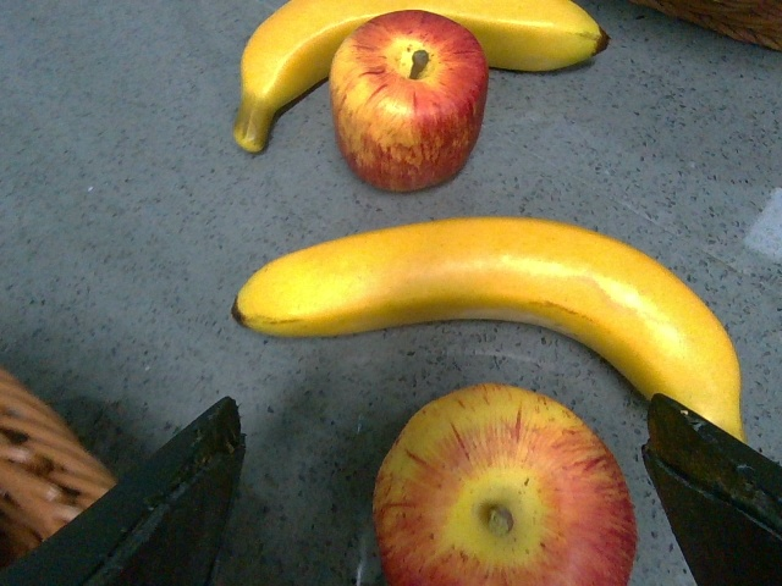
Getting the TCP in line with the apple at column 497, row 488 takes 0.017 m right and 0.030 m down.
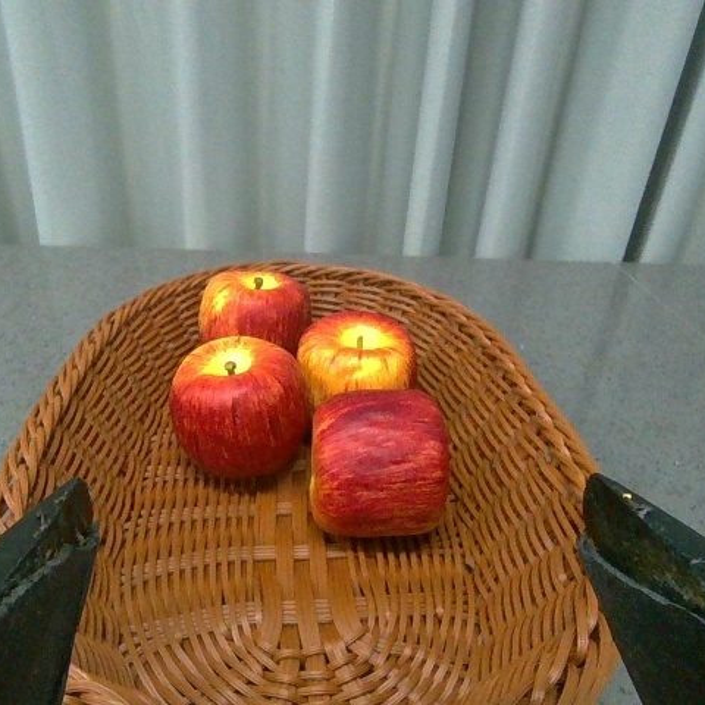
Getting the TCP in line with the wicker basket at column 223, row 601 takes 0.030 m left and 0.142 m down.
